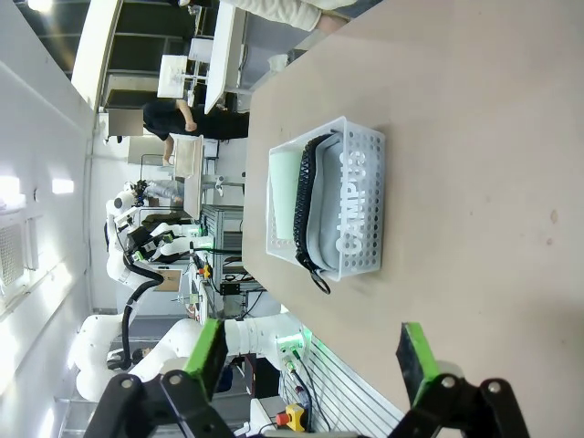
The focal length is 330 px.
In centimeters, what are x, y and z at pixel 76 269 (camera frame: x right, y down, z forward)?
(-315.4, 64.0, 408.5)

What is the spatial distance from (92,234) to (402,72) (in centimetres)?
567.3

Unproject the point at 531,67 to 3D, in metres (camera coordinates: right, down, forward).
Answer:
(0.223, -0.148, 0.225)

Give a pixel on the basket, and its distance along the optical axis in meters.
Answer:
(366, 203), 0.423 meters

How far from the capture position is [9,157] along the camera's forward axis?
2.10 m

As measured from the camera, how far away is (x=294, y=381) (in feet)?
3.29

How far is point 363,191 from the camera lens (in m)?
0.42

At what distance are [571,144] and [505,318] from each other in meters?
0.17

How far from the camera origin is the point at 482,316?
0.949ft

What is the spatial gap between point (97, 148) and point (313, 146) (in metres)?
5.85

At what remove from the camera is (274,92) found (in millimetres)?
853

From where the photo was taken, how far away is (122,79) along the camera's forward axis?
5.38 m

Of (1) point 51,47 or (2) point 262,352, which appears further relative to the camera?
(1) point 51,47

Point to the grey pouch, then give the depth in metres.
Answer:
[321,214], 0.449 metres

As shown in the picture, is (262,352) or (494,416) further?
(262,352)

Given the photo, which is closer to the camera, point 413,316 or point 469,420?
point 469,420

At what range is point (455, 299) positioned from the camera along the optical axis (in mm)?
323

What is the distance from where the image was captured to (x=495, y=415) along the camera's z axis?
72mm

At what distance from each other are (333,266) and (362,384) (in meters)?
0.44
